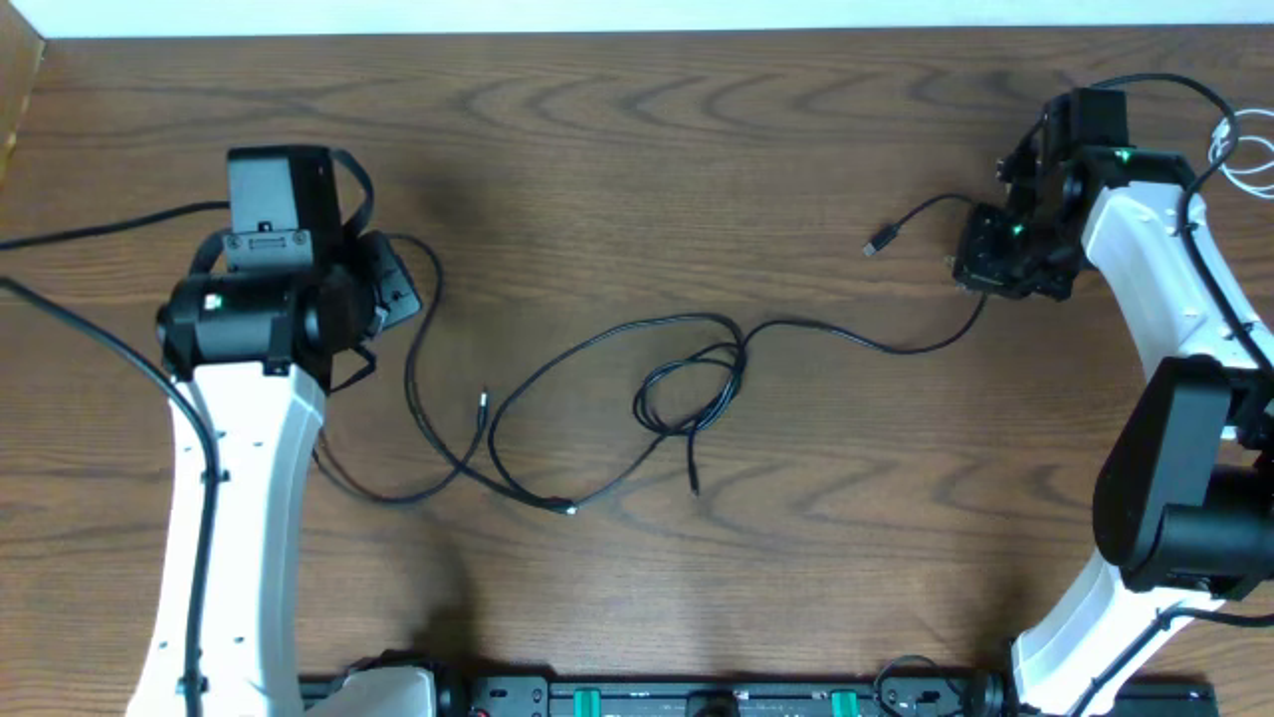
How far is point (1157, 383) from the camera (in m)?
0.478
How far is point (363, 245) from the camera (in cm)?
64.4
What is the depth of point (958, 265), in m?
0.798
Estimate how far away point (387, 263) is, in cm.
64.7
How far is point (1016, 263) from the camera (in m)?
0.768
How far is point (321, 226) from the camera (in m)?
0.544
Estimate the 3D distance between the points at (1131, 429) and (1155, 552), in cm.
6.7
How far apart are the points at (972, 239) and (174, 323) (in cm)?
63.0
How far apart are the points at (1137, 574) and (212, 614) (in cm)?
48.0
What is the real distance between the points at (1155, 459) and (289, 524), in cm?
44.7
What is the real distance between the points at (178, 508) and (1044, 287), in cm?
69.3
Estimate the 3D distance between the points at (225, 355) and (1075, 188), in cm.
55.5
